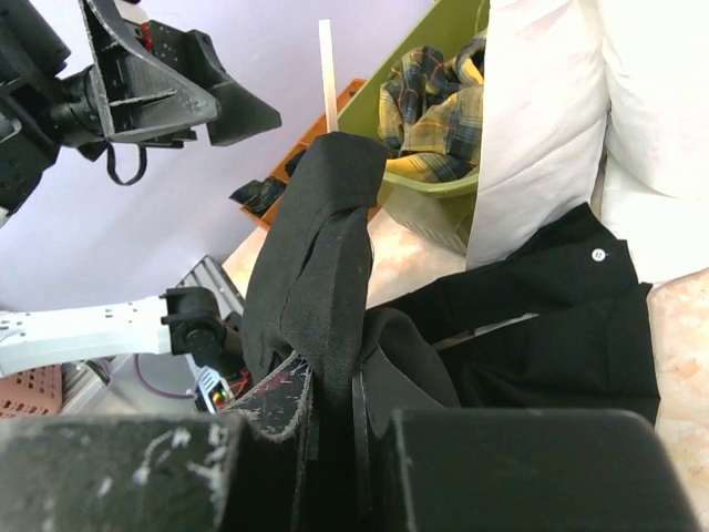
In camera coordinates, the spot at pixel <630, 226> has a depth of 0.436 metres.
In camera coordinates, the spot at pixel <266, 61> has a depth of 0.778 metres.
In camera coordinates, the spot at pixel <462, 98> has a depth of 0.459 metres.
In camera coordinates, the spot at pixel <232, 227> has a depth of 0.885 metres.
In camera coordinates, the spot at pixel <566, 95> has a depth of 0.349 metres.
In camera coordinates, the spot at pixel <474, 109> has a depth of 0.447 metres.
